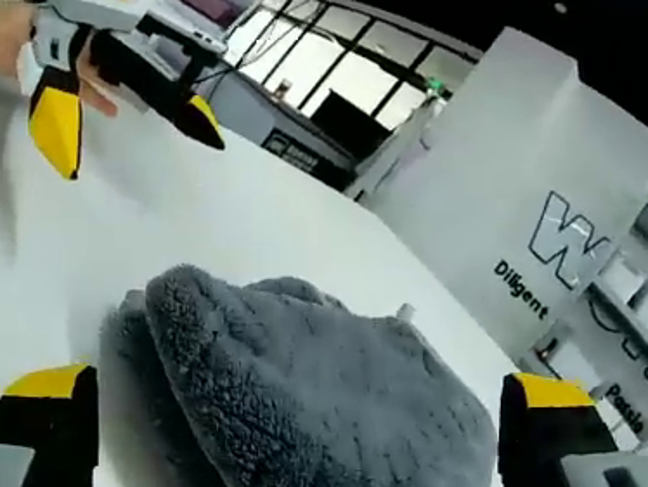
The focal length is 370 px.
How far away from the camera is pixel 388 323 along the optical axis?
23.5 centimetres

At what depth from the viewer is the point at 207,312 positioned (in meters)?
0.117

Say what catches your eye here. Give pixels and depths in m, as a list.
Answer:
- towel (314, 444): 0.098 m

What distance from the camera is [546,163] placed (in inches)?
91.53

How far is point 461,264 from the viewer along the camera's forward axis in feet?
8.445

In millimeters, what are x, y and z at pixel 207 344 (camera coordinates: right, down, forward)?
(-36, 32, 108)

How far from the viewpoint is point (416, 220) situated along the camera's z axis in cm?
272.5

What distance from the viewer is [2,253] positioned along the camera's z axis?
12.7 cm

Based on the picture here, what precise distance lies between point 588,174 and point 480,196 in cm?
88.7

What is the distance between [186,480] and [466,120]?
2916mm

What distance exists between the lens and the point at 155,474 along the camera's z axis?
113 mm

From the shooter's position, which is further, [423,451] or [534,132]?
[534,132]

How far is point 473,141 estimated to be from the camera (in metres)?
2.551

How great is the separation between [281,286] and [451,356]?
41.3 centimetres

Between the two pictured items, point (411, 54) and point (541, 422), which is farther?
point (411, 54)

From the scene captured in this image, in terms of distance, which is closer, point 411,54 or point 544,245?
point 544,245

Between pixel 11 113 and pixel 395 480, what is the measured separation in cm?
34.1

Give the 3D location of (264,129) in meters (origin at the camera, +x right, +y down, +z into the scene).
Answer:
(-0.370, -0.716, 2.199)
